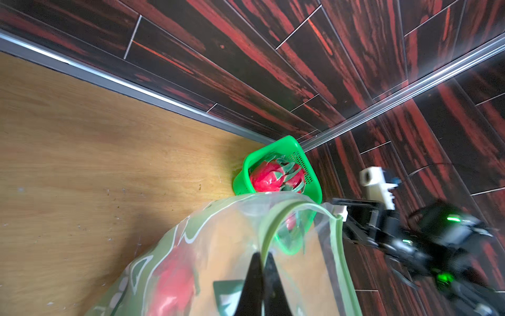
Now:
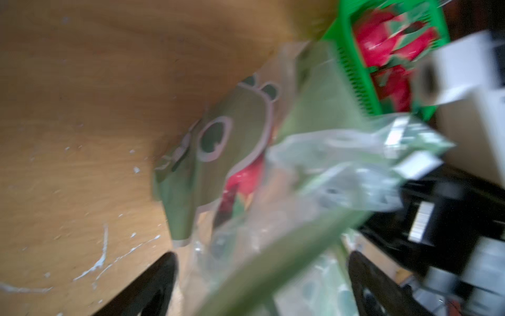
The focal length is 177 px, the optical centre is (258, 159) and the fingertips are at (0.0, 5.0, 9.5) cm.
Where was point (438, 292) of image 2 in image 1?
out of view
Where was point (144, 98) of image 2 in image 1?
[79, 245]
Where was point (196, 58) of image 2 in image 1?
[135, 202]
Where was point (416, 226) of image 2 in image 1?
out of view
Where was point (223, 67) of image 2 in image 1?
[159, 206]
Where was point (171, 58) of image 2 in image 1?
[112, 206]
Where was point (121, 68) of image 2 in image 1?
[62, 221]
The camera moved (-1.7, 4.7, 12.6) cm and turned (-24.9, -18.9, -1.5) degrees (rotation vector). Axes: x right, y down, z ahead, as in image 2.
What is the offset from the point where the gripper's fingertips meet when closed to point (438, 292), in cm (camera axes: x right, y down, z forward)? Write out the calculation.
Match in image 1: out of view, so can't triangulate
Depth by eye ≈ 10.3 cm
Right of the camera ≈ 10.5 cm
Down from the camera ≈ 7.2 cm
Offset = (right, down, depth) - fingertips = (10.5, 7.2, 10.3) - (0.0, 5.0, 9.5) = (10.5, 2.2, 0.8) cm
Between the fingers? no
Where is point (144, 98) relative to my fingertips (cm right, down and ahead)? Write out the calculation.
Match in image 1: (79, 245)
Lens distortion: small, but non-square pixels can throw off triangulation
Depth by eye ≈ 21.9 cm
Right of the camera ≈ -14.2 cm
Down from the camera ≈ -7.2 cm
Offset = (right, down, depth) - fingertips = (-14.2, -7.2, 21.9) - (0.0, 5.0, 9.5) = (-14.2, -12.2, 12.4) cm
Between the fingers? no
